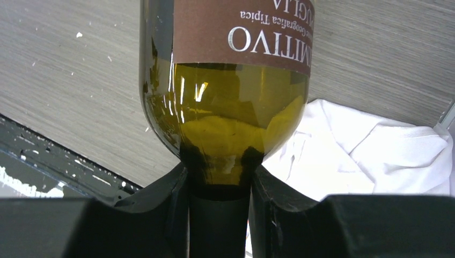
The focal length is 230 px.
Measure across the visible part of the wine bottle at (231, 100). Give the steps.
Real size ≈ 7.5 cm
Edge pixels: (141, 100), (306, 100)
Size in the image = 306 − 141 = 165 px
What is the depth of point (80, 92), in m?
0.382
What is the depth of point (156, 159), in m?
0.373
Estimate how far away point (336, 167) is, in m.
0.300
